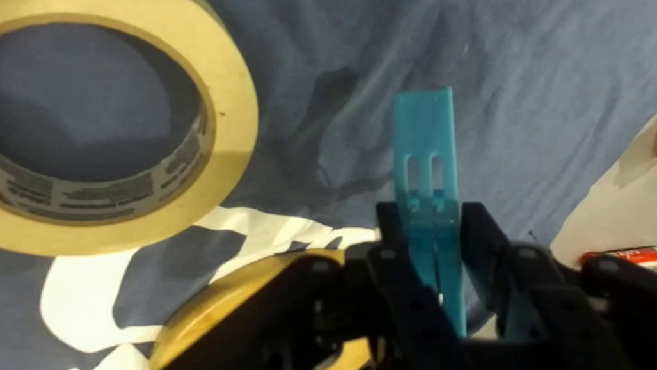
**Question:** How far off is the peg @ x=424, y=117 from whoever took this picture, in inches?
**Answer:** 6.8

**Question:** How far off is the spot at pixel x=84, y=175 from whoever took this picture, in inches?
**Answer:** 7.6

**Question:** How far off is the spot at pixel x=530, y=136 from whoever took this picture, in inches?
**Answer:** 10.9

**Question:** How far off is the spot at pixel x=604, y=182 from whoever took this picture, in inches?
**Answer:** 13.7

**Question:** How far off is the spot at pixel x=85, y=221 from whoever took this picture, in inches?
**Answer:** 7.1

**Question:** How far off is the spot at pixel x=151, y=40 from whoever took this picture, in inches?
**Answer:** 5.8

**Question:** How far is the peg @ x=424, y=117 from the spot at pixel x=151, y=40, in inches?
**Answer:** 3.8

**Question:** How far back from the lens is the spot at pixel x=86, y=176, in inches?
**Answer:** 7.6

